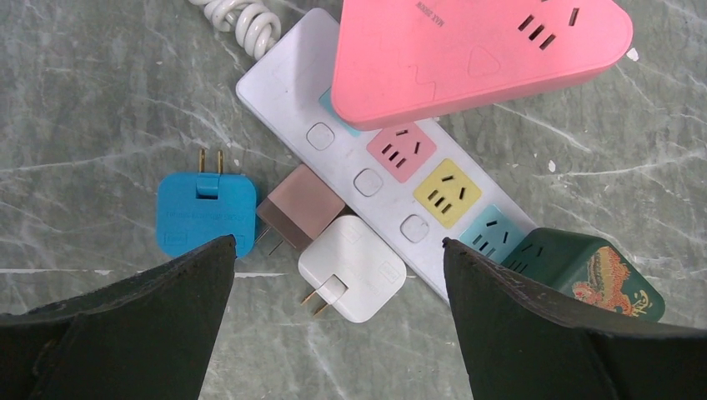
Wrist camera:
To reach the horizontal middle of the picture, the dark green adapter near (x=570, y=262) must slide left.
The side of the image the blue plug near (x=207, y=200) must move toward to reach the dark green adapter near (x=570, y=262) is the right.
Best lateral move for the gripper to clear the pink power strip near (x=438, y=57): left.
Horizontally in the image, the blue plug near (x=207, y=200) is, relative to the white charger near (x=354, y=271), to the left.
